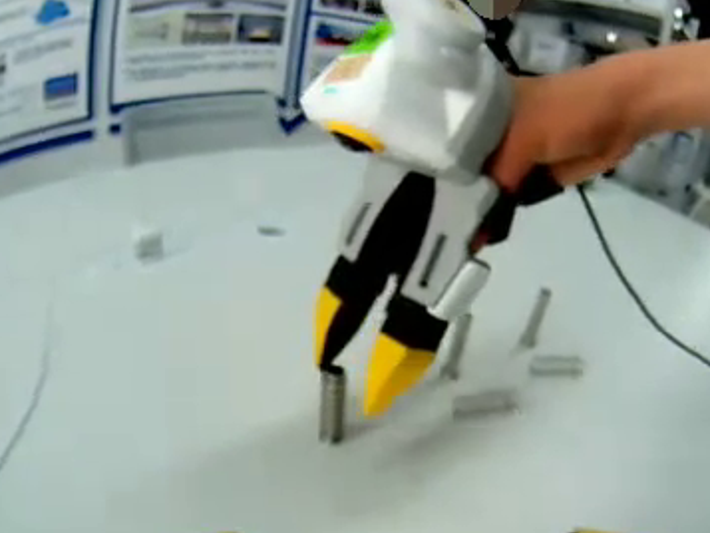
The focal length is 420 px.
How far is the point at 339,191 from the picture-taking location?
762mm

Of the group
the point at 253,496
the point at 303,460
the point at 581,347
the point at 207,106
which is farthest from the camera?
the point at 207,106

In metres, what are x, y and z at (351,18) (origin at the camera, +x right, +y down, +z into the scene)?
(-0.061, -1.490, 2.217)

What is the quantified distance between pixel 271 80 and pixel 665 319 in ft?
7.237

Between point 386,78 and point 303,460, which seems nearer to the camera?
point 386,78

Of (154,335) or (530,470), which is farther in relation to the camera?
(154,335)

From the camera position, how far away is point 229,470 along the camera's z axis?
0.227 meters

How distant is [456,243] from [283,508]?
0.170 m

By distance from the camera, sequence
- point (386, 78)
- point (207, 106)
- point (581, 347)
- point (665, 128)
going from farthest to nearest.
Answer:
point (207, 106), point (581, 347), point (665, 128), point (386, 78)

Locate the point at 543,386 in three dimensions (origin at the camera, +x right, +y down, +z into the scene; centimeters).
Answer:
(15.9, 9.8, 32.1)

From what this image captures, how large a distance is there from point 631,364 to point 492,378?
0.576 ft

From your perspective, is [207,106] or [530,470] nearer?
[530,470]

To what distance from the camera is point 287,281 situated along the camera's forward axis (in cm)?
44.2

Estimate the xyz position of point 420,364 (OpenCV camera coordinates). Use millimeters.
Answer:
(33, 49, 206)

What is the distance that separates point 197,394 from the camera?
28.1 cm

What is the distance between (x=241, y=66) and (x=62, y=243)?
1841 millimetres

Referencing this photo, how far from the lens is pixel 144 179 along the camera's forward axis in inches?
31.41

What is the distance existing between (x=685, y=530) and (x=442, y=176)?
0.287m

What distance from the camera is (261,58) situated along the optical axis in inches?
81.21

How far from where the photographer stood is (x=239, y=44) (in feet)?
6.416

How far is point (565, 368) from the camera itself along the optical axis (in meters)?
0.335

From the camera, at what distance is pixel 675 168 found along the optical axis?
2.564 metres

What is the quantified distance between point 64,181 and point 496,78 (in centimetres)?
99.4
